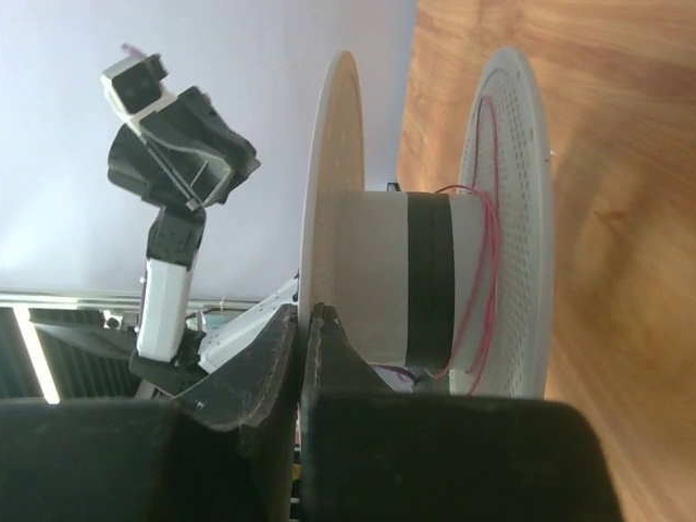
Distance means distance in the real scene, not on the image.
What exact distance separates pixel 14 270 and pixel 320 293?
110.3 cm

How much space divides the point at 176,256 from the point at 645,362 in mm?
484

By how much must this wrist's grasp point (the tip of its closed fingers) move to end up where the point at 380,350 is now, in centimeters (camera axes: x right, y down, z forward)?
(2.8, 1.8, 3.7)

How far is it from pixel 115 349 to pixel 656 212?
3.314ft

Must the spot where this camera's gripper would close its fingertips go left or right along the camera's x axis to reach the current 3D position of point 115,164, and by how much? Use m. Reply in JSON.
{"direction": "left", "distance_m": 0.244}

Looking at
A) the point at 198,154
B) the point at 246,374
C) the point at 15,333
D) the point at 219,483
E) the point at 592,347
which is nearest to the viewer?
the point at 219,483

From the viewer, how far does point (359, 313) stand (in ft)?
0.597

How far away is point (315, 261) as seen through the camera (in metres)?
0.133

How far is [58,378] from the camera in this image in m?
3.565

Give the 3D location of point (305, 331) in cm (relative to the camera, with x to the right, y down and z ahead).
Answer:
(-1.1, 1.8, 11.9)

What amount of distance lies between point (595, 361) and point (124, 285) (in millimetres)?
976

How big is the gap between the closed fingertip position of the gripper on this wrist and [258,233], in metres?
0.811

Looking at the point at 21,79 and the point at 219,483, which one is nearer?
the point at 219,483

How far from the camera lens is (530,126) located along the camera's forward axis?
5.08 inches

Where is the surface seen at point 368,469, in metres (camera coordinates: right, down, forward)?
(0.001, 0.014, 0.031)

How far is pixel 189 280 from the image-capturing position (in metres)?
0.576

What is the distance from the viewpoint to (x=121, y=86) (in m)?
0.426

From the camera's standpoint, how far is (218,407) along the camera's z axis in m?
0.071

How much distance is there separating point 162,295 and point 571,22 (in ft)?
1.657

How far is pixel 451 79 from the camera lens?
1.672ft

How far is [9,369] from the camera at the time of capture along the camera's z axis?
10.310 feet

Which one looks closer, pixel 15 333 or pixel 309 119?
pixel 309 119

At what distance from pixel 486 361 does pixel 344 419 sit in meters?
0.141

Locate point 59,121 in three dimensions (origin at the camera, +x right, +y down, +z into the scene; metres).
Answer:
(-0.522, -0.253, 0.805)

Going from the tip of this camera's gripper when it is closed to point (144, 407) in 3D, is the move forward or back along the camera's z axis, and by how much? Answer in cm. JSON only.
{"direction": "back", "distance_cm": 11.6}

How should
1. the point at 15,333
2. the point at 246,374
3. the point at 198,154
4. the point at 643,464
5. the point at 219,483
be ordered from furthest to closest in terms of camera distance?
the point at 15,333, the point at 198,154, the point at 643,464, the point at 246,374, the point at 219,483

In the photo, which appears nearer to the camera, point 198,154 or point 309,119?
point 198,154
